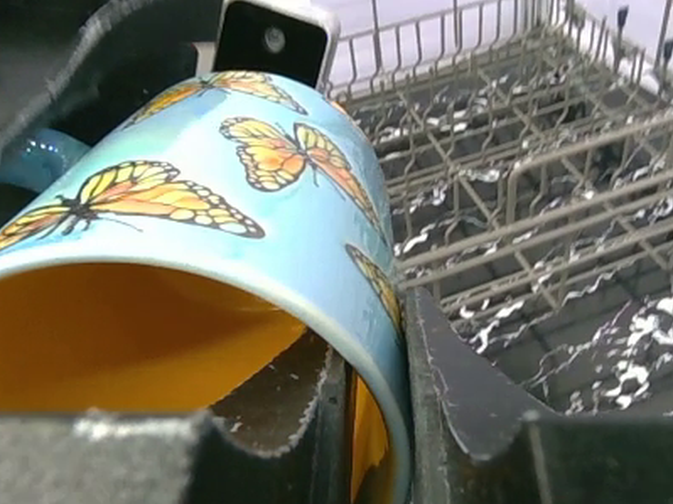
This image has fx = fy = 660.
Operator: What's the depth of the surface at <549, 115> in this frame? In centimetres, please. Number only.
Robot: 79.8
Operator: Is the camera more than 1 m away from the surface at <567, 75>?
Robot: No
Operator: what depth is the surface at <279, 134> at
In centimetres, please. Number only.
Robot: 13.5
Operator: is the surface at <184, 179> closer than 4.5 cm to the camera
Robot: No
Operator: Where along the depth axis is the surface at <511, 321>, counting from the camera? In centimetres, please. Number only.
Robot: 58.5
